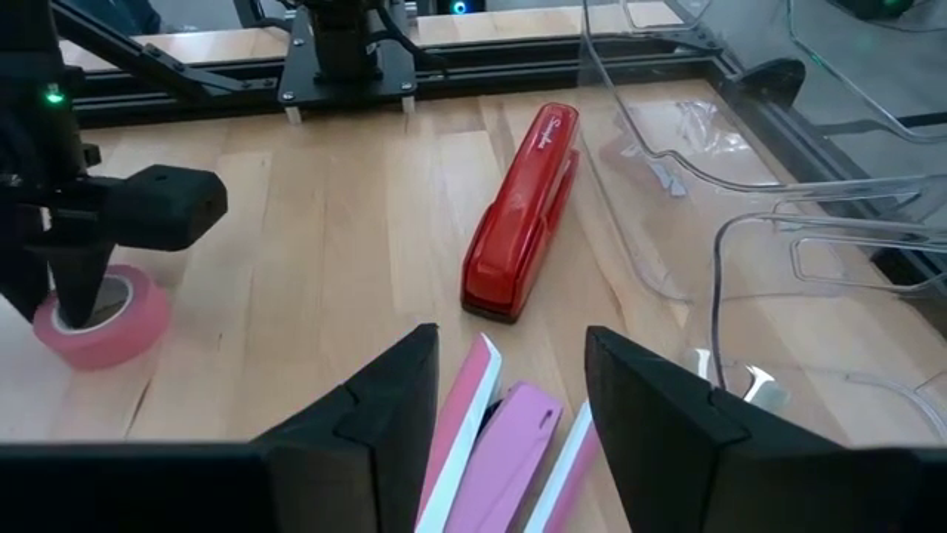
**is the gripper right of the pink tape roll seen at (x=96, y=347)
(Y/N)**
Y

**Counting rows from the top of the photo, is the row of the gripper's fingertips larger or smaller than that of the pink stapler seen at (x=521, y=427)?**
The row number is smaller for the gripper's fingertips.

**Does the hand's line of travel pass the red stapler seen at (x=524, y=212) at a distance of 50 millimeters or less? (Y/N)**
Y

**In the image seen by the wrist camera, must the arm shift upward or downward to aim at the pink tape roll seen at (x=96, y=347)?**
It has to go down to point at the pink tape roll seen at (x=96, y=347).

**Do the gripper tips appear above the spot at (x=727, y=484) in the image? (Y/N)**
Y.

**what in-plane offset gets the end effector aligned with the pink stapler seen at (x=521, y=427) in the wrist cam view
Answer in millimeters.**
Roughly 13 millimeters to the right and 98 millimeters down.

